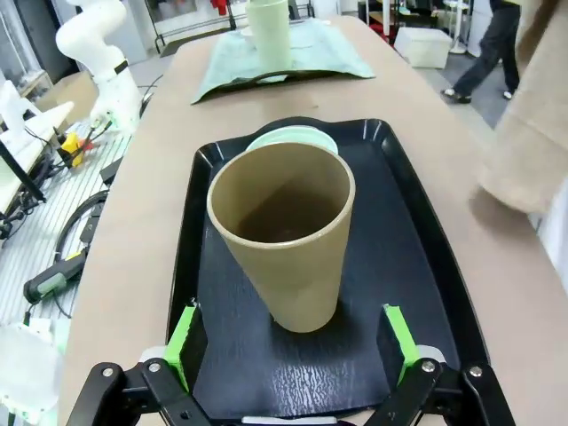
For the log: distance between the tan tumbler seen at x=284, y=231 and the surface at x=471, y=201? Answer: The distance from the tan tumbler seen at x=284, y=231 to the surface at x=471, y=201 is 10.1 inches.
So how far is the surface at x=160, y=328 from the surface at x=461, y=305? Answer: Between the surface at x=160, y=328 and the surface at x=461, y=305, the distance is 12.0 inches.
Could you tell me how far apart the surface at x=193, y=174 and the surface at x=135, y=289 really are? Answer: The surface at x=193, y=174 and the surface at x=135, y=289 are 6.8 inches apart.
